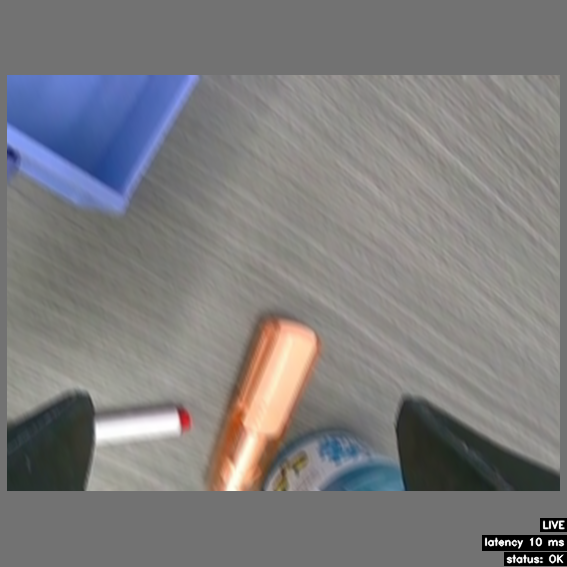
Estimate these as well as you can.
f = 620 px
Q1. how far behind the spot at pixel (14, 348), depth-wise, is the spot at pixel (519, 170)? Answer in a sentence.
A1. Taking the spot at pixel (14, 348) as the reference, the spot at pixel (519, 170) is farther away by 8.4 cm.

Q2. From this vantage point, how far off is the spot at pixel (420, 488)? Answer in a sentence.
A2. The estimated depth of the spot at pixel (420, 488) from the camera is 12.7 cm.

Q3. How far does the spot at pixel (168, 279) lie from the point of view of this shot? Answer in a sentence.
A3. From where the picture was taken, the spot at pixel (168, 279) is about 24.9 cm away.

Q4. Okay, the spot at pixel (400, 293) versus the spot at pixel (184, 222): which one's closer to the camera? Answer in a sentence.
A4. Of the two, the spot at pixel (400, 293) and the spot at pixel (184, 222), the one nearest the camera is the spot at pixel (184, 222).

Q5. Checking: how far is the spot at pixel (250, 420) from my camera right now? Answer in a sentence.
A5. From where the picture was taken, the spot at pixel (250, 420) is about 25.6 cm away.

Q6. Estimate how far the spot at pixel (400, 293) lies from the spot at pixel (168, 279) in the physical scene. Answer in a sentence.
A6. The distance separating the spot at pixel (168, 279) and the spot at pixel (400, 293) is roughly 11.1 cm.

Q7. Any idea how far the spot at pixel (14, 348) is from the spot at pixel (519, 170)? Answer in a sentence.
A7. The distance separating the spot at pixel (14, 348) and the spot at pixel (519, 170) is roughly 24.7 cm.

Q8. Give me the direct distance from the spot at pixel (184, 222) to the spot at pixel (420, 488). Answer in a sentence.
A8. distance from the spot at pixel (184, 222) to the spot at pixel (420, 488) is roughly 15.5 cm

